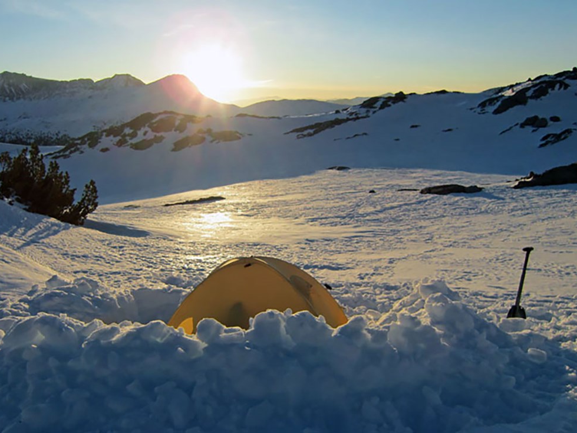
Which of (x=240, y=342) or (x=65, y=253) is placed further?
(x=65, y=253)

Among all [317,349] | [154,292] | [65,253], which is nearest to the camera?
[317,349]

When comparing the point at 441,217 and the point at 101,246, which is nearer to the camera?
the point at 101,246

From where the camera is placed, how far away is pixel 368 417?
2853 mm

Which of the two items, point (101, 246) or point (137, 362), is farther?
point (101, 246)

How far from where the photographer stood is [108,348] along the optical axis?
3.08m

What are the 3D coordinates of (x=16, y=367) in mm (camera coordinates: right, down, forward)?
(-1879, 1045, 3058)

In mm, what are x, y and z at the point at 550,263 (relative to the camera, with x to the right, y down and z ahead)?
(4819, 871, 8263)

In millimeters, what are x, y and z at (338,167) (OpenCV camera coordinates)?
(3569, -3469, 31850)

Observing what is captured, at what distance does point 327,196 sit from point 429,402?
1785 cm

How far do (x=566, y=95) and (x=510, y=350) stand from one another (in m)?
46.4

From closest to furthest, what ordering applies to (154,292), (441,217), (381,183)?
(154,292)
(441,217)
(381,183)

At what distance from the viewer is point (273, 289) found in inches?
188

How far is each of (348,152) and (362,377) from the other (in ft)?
122

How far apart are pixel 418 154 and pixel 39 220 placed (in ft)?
101

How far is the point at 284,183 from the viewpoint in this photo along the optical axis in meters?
27.0

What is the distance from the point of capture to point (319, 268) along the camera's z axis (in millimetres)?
8650

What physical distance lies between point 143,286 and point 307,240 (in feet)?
18.2

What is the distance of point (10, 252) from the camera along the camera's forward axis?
7.43 m

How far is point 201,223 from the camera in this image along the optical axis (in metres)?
15.2

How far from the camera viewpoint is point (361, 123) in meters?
48.1

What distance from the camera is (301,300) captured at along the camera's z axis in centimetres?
462

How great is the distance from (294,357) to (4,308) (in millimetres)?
3711
